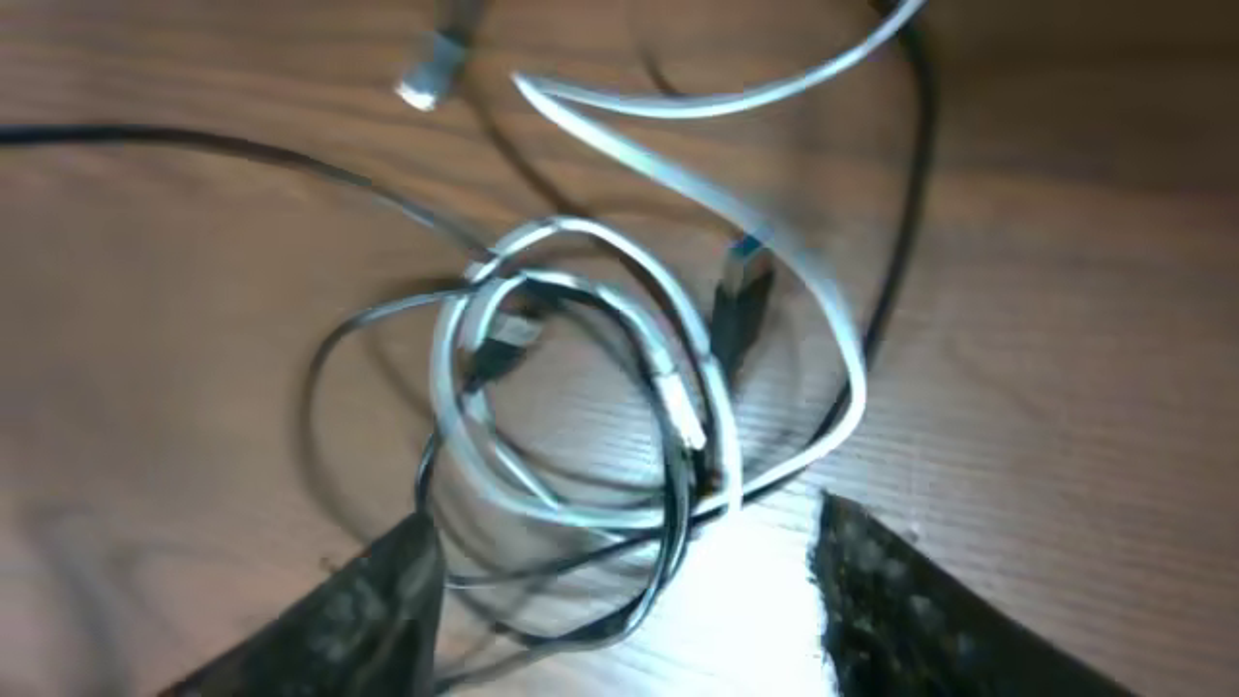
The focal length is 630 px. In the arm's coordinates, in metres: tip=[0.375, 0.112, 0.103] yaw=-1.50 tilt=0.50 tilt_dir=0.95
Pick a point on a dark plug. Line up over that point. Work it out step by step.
Dark plug: at (738, 301)
Spot straight below the gripper: (755, 418)
Error right in the picture ≈ -0.005 m
Error up in the picture ≈ 0.037 m
Picture right, in the arm's axes = (cos(yaw), sin(yaw)) = (cos(-1.50), sin(-1.50)) = (0.071, -0.997)
Picture up, in the arm's axes = (-sin(yaw), cos(yaw)) = (0.997, 0.071)
Move = error right * picture right + error up * picture up = -0.005 * (0.071, -0.997) + 0.037 * (0.997, 0.071) = (0.037, 0.008) m
New position = tip + move = (0.375, 0.112) + (0.037, 0.008) = (0.412, 0.120) m
Distance to move = sqrt(0.037^2 + 0.008^2) = 0.038 m
Lined up already (within 0.02 m)? 0.038 >= 0.02, so no
